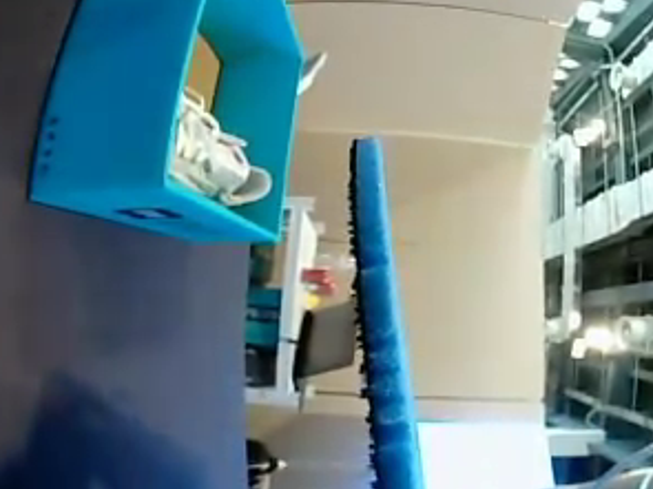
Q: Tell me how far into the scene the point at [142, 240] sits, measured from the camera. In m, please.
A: 0.54m
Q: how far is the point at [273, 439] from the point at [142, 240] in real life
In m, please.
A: 1.86m
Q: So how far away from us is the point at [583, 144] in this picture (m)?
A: 6.73m
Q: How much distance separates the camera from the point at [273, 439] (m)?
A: 2.14m
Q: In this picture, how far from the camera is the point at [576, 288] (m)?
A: 6.69m
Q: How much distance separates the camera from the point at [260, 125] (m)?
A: 0.70m
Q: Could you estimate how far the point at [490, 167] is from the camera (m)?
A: 2.62m
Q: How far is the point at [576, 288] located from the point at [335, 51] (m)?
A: 6.04m
